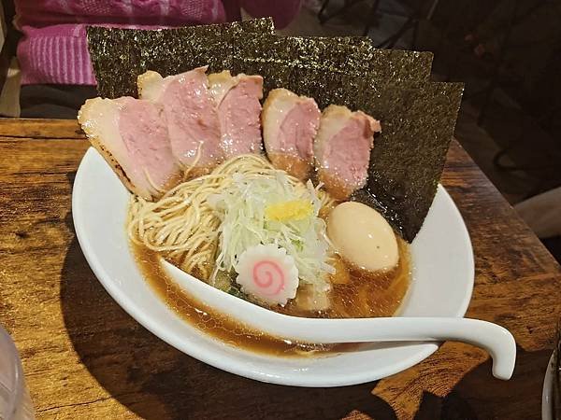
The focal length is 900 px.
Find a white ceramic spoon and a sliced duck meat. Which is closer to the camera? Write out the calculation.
White ceramic spoon: at (358, 327), depth ≈ 48.8 cm
Sliced duck meat: at (187, 117), depth ≈ 59.0 cm
Depths: 48.8 < 59.0
Closer: white ceramic spoon
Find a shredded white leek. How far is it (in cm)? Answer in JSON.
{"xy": [266, 231], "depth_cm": 55.6}
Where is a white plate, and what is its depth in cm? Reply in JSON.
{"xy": [333, 370], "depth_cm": 46.7}
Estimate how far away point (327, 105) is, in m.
0.622
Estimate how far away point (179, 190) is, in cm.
58.9
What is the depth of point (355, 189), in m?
0.623
